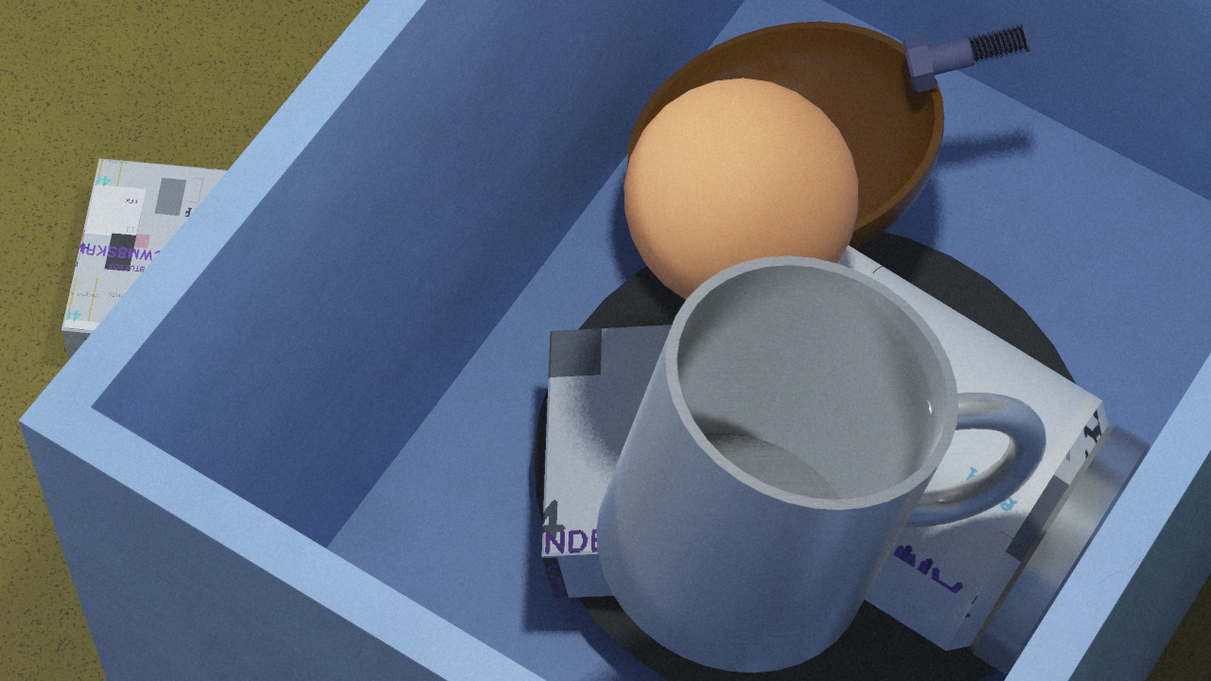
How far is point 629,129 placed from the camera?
3.557 ft

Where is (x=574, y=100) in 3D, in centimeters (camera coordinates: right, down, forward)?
(-1.0, -7.8, 101.7)

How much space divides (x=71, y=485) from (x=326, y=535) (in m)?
0.208

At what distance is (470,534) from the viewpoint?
1.023 meters

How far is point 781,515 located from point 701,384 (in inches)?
3.39

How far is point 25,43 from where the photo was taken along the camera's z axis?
3.682 feet

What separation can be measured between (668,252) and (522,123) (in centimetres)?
13.1

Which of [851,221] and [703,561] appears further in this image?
[851,221]

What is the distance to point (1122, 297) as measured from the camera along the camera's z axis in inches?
42.06

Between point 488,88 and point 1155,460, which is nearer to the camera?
point 1155,460

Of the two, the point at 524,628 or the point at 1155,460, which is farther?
the point at 524,628

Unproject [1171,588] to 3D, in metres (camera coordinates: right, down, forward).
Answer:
(0.165, 0.072, 0.908)

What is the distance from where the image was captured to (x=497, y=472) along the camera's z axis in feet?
3.393

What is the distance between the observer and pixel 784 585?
0.816 meters

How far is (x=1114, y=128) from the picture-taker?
1087mm

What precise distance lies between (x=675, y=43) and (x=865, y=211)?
0.349 feet

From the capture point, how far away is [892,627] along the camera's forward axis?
0.999 m

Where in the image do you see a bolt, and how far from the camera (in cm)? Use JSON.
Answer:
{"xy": [957, 54], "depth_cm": 100.3}

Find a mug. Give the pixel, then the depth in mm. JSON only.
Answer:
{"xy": [798, 422], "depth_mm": 883}
